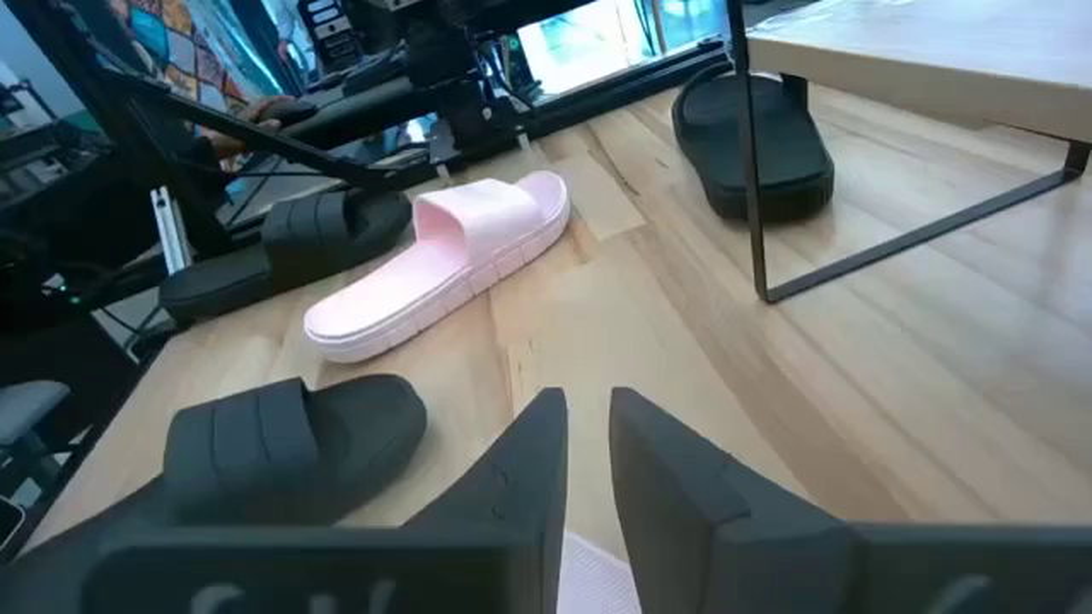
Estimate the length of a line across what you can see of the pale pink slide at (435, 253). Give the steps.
Physical size ~ 24.8 cm
Edge pixels: (307, 335), (558, 176)
Apparent size = sqrt((558 - 307)**2 + (335 - 176)**2) = 297 px
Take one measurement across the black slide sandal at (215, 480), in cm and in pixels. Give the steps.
Physical size ~ 22.1 cm
Edge pixels: (48, 541), (424, 406)
Apparent size = sqrt((424 - 48)**2 + (541 - 406)**2) = 400 px
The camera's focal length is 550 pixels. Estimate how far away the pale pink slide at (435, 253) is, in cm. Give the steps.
Distance from the camera = focal length * physical size / apparent size = 550 * 24.8 / 297 = 45.9 cm
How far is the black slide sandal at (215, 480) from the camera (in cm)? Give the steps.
Distance from the camera = focal length * physical size / apparent size = 550 * 22.1 / 400 = 30.4 cm
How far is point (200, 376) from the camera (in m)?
0.47
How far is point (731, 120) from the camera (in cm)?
46.4
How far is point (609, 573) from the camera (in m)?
0.22
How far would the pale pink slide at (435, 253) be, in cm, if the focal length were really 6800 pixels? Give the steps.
Distance from the camera = focal length * physical size / apparent size = 6800 * 24.8 / 297 = 567.8 cm
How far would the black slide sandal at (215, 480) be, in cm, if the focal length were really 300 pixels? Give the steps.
Distance from the camera = focal length * physical size / apparent size = 300 * 22.1 / 400 = 16.6 cm
